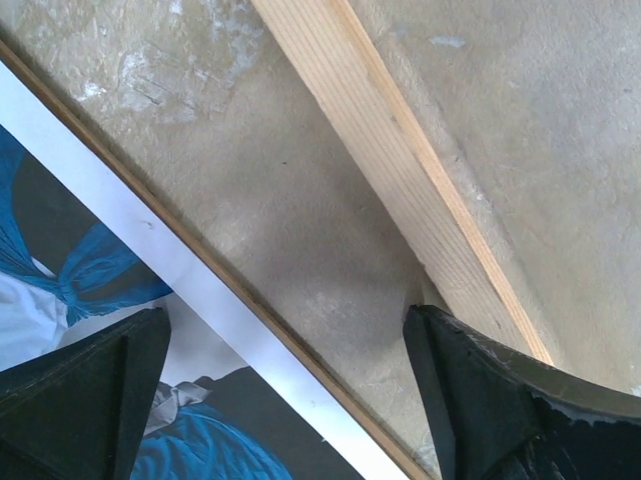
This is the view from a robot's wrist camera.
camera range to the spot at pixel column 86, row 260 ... 141 millimetres
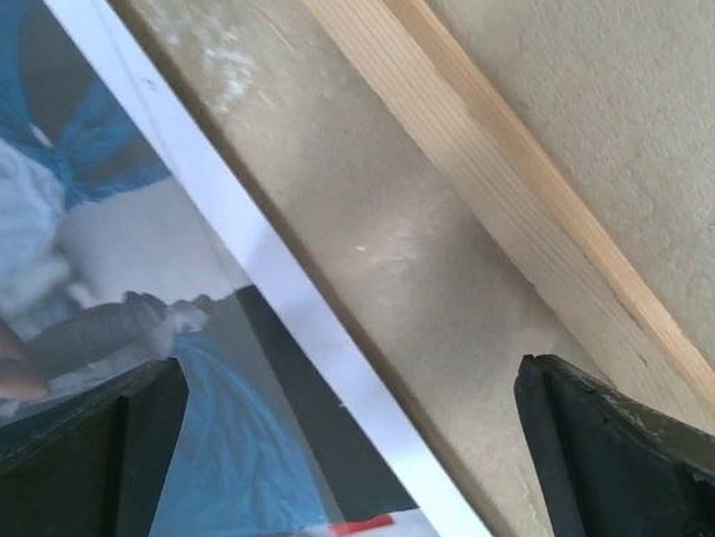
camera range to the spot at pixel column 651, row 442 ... 86 millimetres
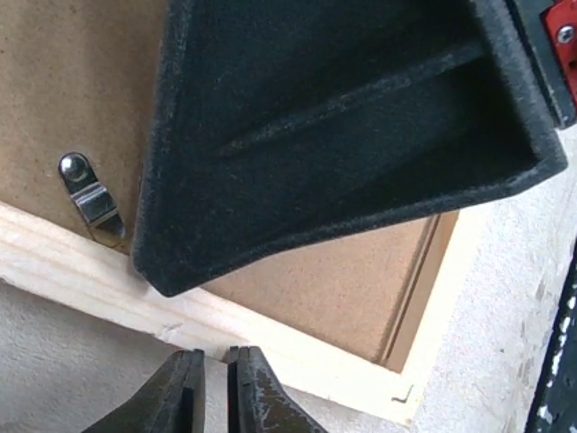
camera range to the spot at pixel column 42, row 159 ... 126 millimetres
